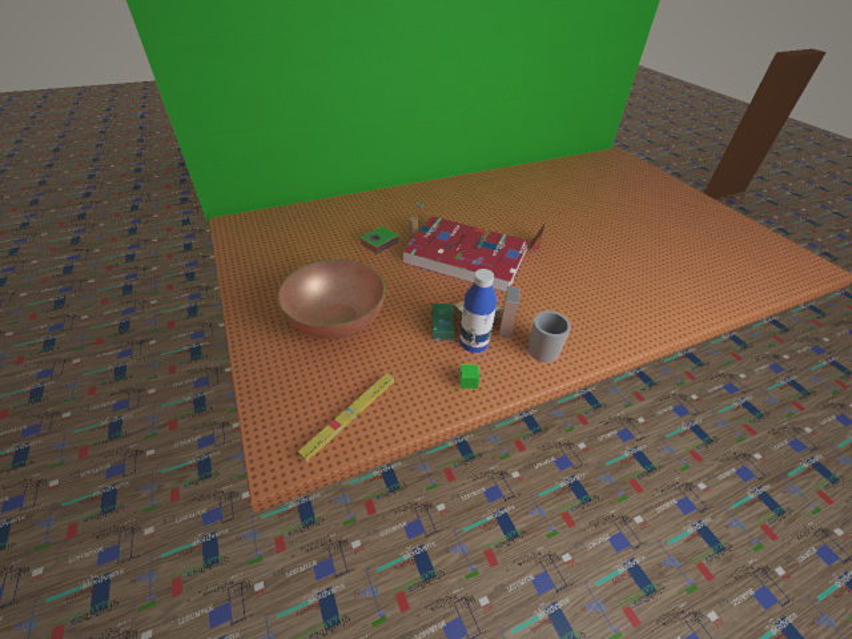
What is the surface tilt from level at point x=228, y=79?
90 degrees.
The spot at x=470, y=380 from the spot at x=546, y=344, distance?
14.4 cm.
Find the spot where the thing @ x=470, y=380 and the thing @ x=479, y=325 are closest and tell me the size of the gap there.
5.1 cm.
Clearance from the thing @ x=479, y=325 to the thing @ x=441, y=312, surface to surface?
1.0 cm.
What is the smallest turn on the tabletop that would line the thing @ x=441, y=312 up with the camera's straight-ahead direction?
3 degrees.
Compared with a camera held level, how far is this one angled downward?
44 degrees.
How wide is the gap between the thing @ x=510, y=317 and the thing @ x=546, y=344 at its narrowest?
3.1 cm.
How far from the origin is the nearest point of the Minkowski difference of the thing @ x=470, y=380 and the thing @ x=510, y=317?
10.5 cm.
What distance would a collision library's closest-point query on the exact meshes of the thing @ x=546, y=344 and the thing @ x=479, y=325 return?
6.7 cm.
